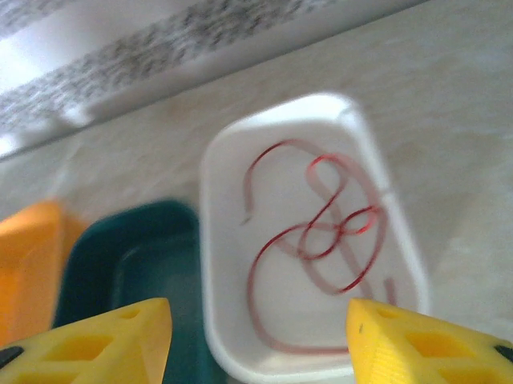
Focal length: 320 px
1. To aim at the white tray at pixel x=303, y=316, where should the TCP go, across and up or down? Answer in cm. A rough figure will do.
4 cm to the right, 15 cm down.
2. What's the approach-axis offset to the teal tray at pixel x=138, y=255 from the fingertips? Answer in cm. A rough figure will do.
Approx. 24 cm.
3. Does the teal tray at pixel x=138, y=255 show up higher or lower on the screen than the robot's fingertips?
Higher.
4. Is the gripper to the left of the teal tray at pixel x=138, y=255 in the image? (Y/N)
N.
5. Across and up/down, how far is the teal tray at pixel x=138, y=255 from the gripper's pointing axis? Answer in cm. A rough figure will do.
14 cm to the left, 16 cm down.
